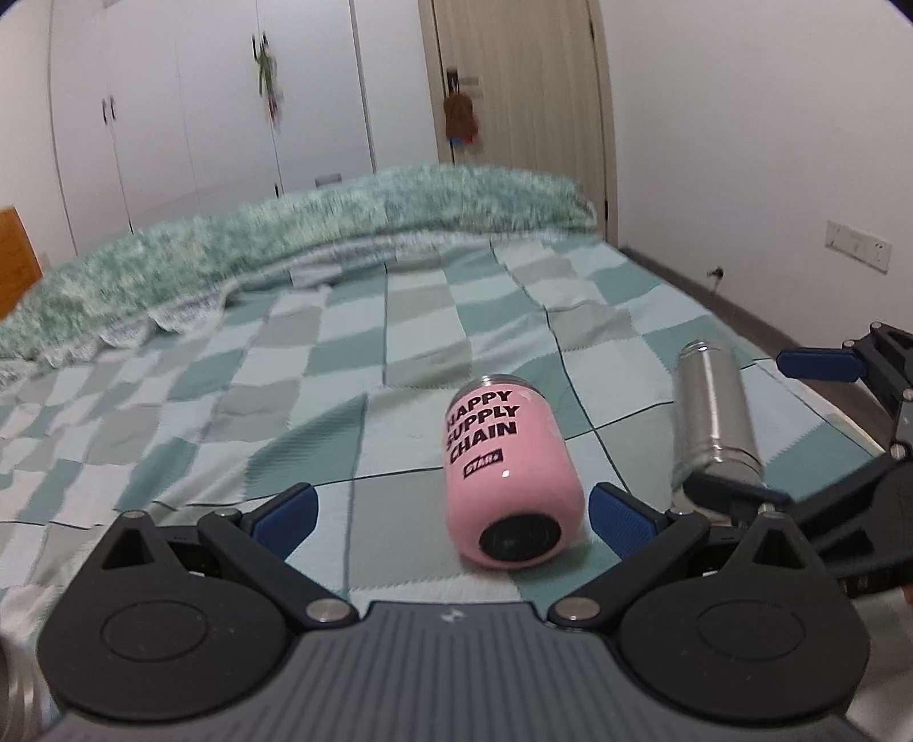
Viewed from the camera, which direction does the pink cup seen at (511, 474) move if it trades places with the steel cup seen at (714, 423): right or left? right
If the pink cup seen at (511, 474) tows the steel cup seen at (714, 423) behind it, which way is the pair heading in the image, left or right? left
